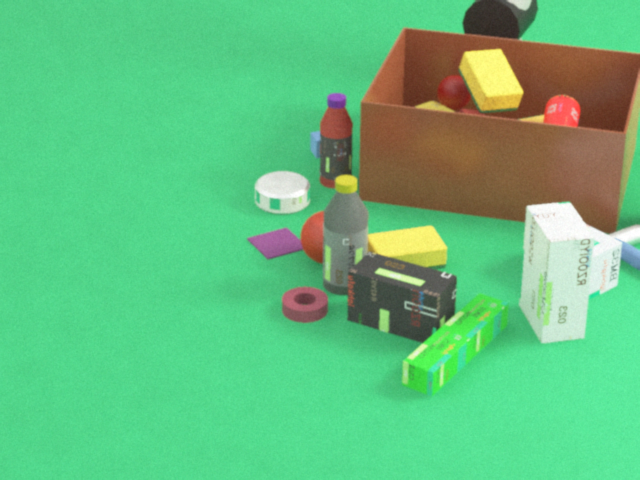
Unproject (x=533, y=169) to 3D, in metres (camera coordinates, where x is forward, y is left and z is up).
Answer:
(2.511, -0.321, 0.106)

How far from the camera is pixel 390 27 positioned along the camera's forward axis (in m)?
3.215

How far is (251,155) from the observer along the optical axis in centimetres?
274.7

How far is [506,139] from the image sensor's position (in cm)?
249.9

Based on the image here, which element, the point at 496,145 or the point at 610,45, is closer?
the point at 496,145

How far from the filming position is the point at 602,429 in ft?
6.901

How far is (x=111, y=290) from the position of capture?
2.382 m

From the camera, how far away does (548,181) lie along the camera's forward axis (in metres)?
2.515

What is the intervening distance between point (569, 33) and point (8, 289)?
1314 mm

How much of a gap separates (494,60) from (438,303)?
1.905 feet

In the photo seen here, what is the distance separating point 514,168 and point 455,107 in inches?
9.91

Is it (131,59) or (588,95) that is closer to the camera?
(588,95)

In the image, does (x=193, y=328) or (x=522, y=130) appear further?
(x=522, y=130)

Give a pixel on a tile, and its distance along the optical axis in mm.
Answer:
(276, 243), 2493 mm

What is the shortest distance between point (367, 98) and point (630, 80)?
1.523ft

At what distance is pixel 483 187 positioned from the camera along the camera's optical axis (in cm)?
254.8

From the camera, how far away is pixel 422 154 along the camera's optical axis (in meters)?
2.548

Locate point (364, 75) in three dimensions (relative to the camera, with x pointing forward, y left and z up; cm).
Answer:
(302.3, -8.1, 29.8)
